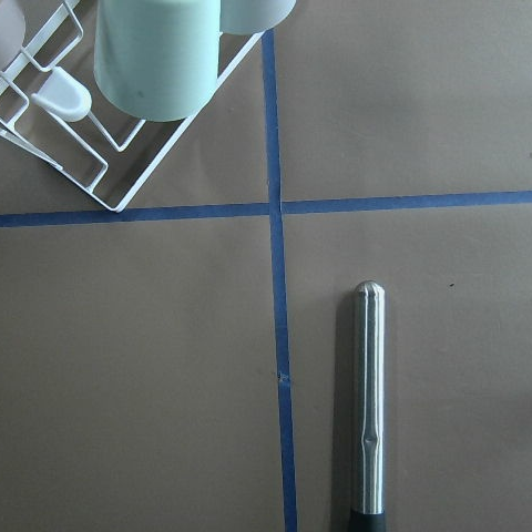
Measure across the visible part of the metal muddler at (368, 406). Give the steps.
Physical span ≈ 2.1 cm
Opposite edges: (354, 406), (382, 406)
Apparent span = 382 - 354 = 28 px
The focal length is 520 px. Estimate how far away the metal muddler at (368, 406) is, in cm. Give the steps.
Distance from the camera = focal length · physical span / apparent span = 520 · 2.1 / 28 = 39.0 cm
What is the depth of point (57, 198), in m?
0.40
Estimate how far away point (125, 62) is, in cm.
27.6
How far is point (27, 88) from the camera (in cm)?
39.4
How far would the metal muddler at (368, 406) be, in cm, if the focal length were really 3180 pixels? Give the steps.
Distance from the camera = focal length · physical span / apparent span = 3180 · 2.1 / 28 = 238.5 cm
